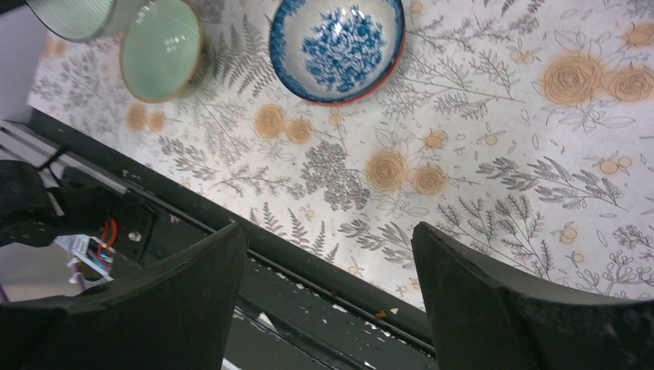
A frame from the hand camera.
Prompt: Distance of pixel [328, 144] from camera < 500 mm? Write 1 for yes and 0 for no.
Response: 1

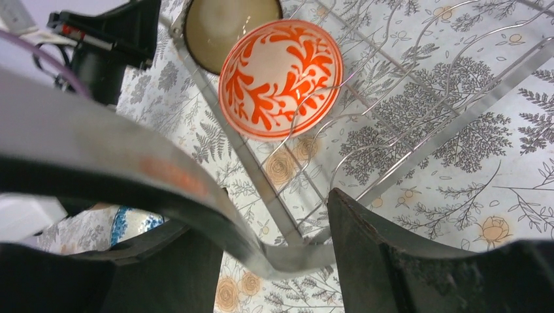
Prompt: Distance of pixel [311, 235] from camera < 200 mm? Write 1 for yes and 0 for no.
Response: 0

